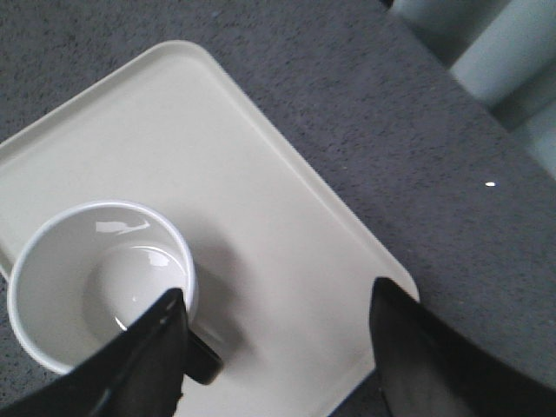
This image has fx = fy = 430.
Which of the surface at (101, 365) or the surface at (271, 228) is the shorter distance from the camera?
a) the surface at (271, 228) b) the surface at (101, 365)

b)

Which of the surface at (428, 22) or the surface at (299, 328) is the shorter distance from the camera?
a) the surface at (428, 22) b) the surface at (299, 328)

b)

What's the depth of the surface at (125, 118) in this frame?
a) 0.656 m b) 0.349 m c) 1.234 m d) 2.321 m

b)

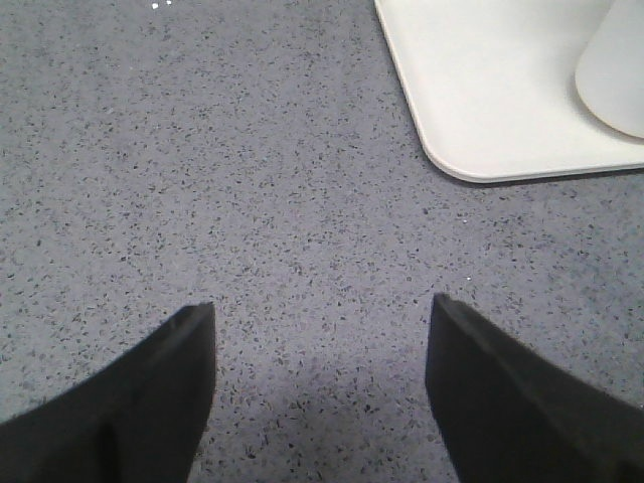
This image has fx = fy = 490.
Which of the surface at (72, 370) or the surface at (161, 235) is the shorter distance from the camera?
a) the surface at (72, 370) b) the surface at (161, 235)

a)

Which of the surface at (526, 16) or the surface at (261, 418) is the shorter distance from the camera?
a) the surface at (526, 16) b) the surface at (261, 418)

b)

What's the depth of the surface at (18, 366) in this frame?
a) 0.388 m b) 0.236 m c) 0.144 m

b)

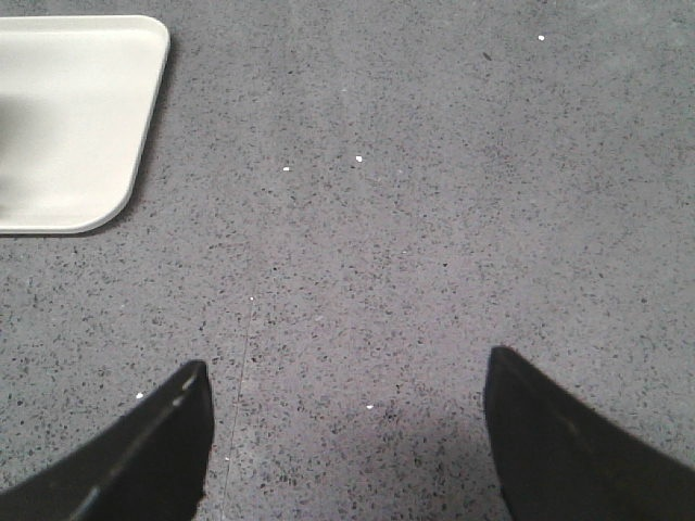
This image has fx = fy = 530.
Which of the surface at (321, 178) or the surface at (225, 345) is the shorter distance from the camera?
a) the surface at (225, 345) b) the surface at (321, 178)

a)

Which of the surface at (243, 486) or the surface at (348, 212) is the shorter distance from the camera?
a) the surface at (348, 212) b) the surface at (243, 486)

b)

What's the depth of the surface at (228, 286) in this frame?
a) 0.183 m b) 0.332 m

b)

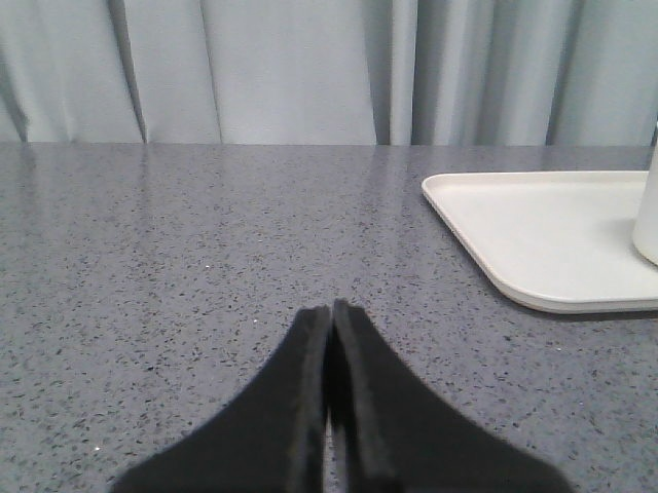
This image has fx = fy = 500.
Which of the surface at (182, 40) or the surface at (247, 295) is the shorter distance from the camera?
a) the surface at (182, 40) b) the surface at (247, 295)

b)

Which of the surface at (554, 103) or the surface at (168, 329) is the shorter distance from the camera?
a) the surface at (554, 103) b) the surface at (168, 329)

b)

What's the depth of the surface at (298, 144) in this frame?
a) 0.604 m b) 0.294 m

a)

